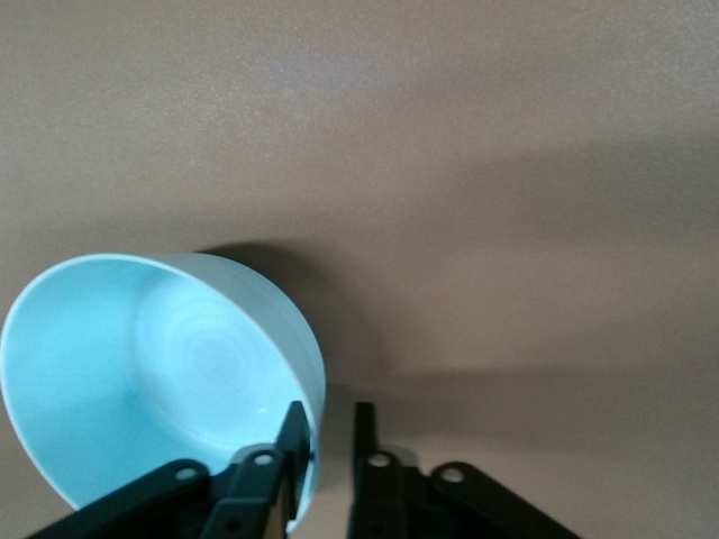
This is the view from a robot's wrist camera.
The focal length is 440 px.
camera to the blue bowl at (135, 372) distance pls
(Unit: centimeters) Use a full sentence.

The depth of the blue bowl at (135, 372) is 20 cm.

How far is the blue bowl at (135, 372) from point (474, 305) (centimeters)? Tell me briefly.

Straight-line distance, the blue bowl at (135, 372) to point (474, 305): 15 cm.

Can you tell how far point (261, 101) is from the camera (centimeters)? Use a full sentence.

Point (261, 101) lies at roughly 15 cm from the camera.

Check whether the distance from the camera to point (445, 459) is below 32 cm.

yes

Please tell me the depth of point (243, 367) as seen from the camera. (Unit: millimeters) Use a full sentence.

From where the picture was taken, point (243, 367) is about 182 mm away.

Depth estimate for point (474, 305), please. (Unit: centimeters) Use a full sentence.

The z-distance from the camera to point (474, 305) is 15 cm.

